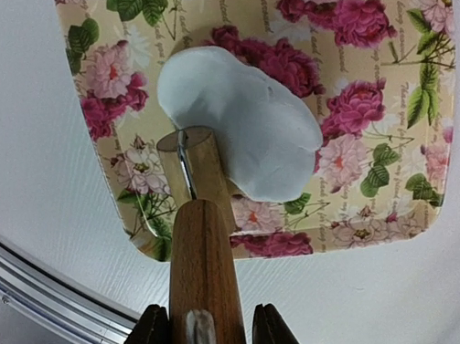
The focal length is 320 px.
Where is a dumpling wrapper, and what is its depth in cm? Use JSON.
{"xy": [245, 125], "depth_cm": 15.9}
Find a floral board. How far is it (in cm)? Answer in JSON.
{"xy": [369, 48], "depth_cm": 15.0}
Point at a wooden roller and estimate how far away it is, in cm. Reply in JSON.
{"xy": [200, 245], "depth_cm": 11.3}
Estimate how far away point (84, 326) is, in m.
0.28
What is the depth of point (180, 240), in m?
0.12
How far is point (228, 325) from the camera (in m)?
0.08
